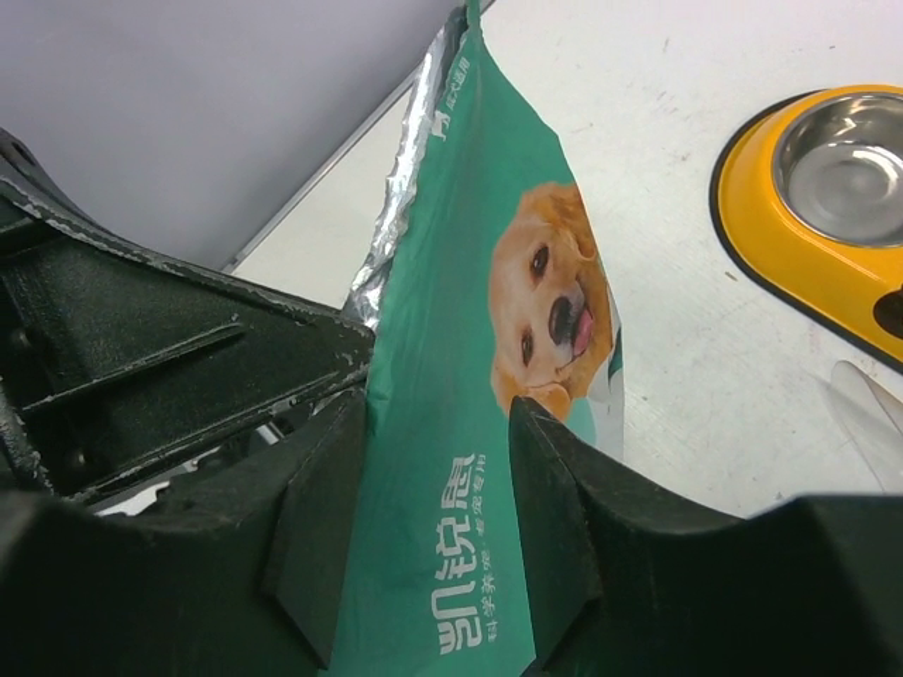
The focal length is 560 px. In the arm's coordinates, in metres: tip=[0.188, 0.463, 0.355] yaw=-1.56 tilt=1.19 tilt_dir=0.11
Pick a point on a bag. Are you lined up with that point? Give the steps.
Bag: at (481, 281)
Spot straight below the gripper: (445, 411)
Error right in the picture ≈ 0.008 m
Error up in the picture ≈ 0.046 m
Picture right, in the arm's axes = (cos(yaw), sin(yaw)) = (cos(-1.56), sin(-1.56)) = (0.011, -1.000)
Picture up, in the arm's axes = (-sin(yaw), cos(yaw)) = (1.000, 0.011)
Move = error right × picture right + error up × picture up = 0.008 × (0.011, -1.000) + 0.046 × (1.000, 0.011) = (0.046, -0.007) m
New position = tip + move = (0.188, 0.463) + (0.046, -0.007) = (0.234, 0.456) m
Distance to move = √(0.046² + (-0.007)²) = 0.047 m
Lined up (within 0.02 m)? 0.047 ≥ 0.02, so no
